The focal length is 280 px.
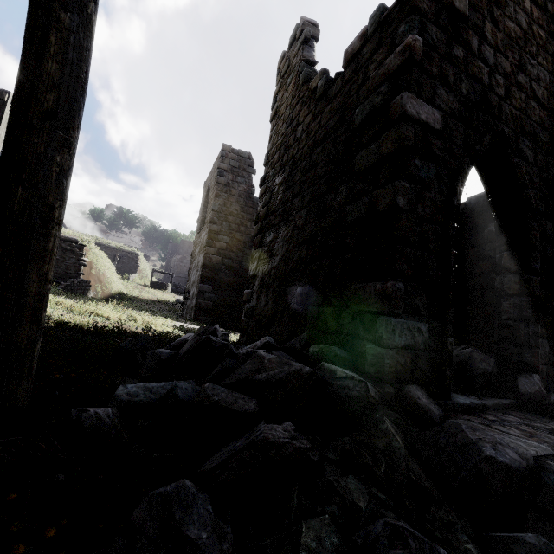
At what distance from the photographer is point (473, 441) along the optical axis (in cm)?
231

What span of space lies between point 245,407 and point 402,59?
4709mm

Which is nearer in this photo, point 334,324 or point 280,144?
point 334,324

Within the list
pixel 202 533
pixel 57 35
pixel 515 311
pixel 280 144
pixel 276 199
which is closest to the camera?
pixel 202 533

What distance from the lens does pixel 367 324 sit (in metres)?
3.56

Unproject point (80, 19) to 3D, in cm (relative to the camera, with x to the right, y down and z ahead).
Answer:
(-157, -207, 222)

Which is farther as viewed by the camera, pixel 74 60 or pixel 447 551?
pixel 74 60

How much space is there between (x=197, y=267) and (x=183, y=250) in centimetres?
3953

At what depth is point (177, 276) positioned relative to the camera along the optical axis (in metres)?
45.5

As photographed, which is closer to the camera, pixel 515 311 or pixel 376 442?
pixel 376 442

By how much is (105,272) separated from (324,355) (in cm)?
1820

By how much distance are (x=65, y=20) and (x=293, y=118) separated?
622 centimetres

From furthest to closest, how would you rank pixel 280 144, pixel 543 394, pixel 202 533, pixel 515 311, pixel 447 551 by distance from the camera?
1. pixel 280 144
2. pixel 515 311
3. pixel 543 394
4. pixel 447 551
5. pixel 202 533

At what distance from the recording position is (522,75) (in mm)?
4855

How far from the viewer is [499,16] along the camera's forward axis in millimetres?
4699

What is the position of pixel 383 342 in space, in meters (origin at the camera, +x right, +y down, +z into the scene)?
(1.23, 0.75, 3.18)

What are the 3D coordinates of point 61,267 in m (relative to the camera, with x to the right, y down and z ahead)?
(-11.30, -0.48, 14.55)

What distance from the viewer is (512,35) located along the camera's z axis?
483 centimetres

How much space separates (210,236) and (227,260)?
1614mm

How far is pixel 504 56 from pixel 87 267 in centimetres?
1820

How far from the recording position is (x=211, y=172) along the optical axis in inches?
737

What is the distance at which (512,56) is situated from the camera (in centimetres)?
477

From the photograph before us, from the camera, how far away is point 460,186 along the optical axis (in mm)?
3893
